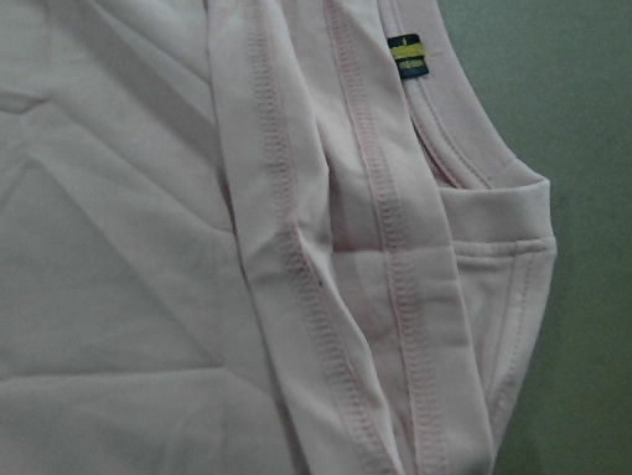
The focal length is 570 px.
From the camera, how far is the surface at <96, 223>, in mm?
It's roughly 181 mm from the lens.
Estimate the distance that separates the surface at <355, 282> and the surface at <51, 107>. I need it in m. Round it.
I'd say 0.12 m.
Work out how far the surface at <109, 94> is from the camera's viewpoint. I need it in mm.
The camera is 196 mm from the surface at <109, 94>.
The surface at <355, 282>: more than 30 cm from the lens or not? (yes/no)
no
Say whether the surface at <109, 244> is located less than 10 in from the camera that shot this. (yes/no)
yes
